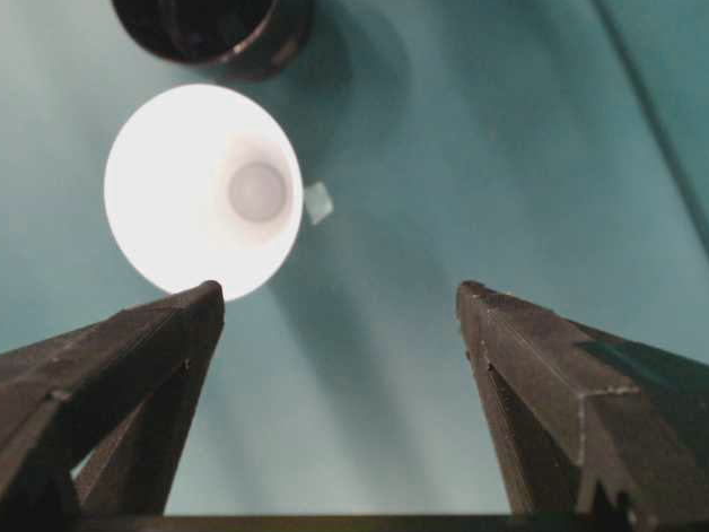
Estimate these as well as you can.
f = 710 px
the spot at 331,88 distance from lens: 0.331 meters
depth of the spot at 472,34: 0.319 meters
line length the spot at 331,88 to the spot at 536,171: 0.101 meters
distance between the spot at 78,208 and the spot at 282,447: 0.158 meters
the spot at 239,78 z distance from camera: 0.318 meters
